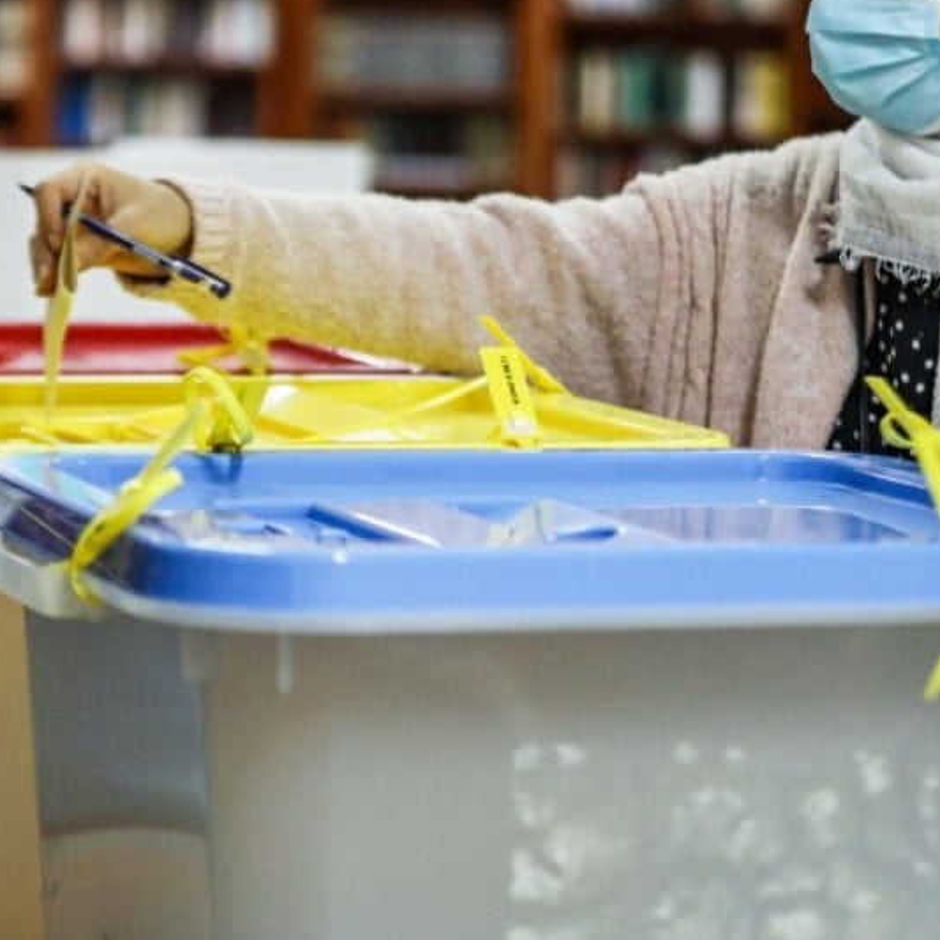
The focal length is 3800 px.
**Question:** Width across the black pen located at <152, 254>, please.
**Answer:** 1 cm.

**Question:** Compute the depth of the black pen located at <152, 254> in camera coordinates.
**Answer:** 228 cm.

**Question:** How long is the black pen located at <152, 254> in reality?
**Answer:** 14 cm.

